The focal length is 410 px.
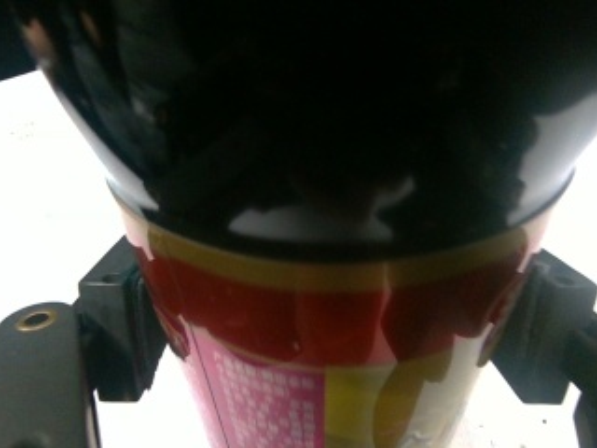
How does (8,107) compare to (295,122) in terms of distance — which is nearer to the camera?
(295,122)

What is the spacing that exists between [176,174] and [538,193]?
45mm

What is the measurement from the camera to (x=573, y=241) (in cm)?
23.2

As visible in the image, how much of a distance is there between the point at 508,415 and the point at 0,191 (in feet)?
1.091

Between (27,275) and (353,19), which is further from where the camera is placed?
(27,275)

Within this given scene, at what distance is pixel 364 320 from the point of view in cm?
5.5

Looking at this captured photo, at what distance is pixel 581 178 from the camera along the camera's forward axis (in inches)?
11.13

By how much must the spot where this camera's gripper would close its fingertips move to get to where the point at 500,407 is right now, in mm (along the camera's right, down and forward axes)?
(73, 64, 46)

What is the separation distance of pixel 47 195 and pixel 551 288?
303mm

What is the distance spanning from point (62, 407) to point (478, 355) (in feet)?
0.208

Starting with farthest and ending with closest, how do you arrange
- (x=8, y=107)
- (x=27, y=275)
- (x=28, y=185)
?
(x=8, y=107)
(x=28, y=185)
(x=27, y=275)

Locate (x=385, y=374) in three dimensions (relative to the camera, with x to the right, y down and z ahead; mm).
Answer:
(13, 23, 62)

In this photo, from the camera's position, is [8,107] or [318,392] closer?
[318,392]

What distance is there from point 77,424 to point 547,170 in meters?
0.065

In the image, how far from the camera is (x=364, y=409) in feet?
0.215

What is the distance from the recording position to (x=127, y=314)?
71 mm

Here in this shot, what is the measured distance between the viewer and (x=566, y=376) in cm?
7.4

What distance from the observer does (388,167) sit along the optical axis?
43mm

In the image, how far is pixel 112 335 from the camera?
72mm

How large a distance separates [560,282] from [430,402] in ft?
0.103

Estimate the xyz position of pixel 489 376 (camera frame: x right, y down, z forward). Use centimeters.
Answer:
(7.8, 6.2, 16.8)

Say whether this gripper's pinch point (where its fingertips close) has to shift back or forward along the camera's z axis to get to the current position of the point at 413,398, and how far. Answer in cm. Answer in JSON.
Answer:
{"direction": "back", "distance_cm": 4.6}

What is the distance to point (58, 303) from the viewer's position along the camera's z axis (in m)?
0.070

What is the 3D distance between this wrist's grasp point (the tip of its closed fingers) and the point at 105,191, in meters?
0.218

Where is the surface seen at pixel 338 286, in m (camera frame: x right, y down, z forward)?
(0.005, 0.008, 0.052)

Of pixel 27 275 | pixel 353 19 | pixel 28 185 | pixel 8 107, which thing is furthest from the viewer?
pixel 8 107

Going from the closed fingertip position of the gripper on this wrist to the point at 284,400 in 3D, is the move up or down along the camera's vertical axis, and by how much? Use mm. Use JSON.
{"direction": "down", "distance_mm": 22}
